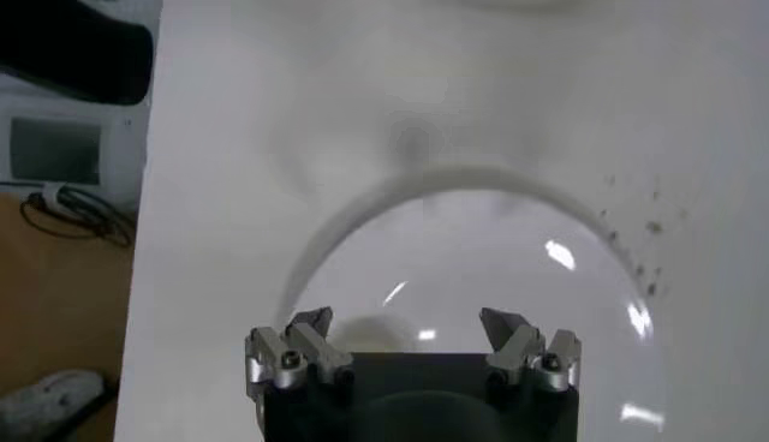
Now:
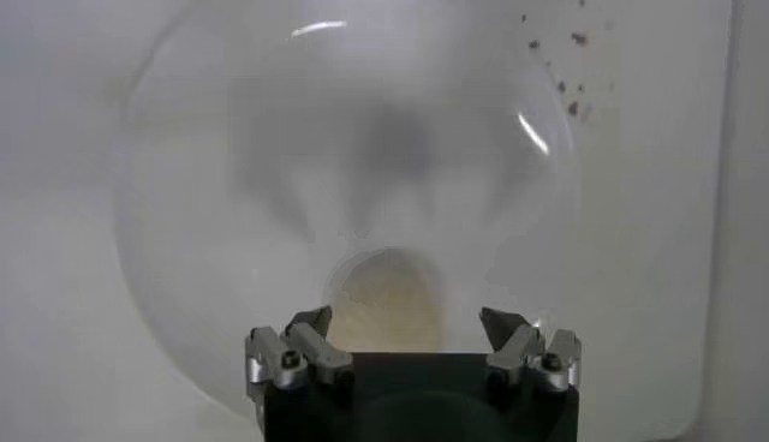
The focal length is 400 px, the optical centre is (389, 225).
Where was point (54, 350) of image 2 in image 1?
out of view
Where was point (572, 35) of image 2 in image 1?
[648, 224]
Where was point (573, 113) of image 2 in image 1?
[651, 292]
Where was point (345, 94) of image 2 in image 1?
[453, 289]
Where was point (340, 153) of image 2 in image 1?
[447, 337]
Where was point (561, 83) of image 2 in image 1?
[640, 267]
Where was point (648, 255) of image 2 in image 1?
[734, 423]
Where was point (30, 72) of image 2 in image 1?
[216, 277]
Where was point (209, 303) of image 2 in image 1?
out of view
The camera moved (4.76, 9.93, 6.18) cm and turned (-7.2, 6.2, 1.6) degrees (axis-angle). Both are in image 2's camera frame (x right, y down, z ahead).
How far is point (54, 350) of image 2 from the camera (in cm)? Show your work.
Same point in image 1: out of view, so can't triangulate
Estimated depth ≈ 25.1 cm
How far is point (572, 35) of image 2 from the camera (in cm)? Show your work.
Same point in image 1: (648, 224)
Lens distortion: small
Corrected for the turn = (648, 224) rotated by (7.2, -6.2, -1.6) degrees = (592, 169)
Shift in y = 169 - 35 = 134 px
Pixels from centre = 169 - 225 = -56 px
Depth = (focal length × move down - pixels from centre × move ahead) / shift = (400 × 9.93 - (-56) × 6.18) / 134 = (3972 - (-346.08)) / 134 = 4318.08 / 134 = 32.2 cm
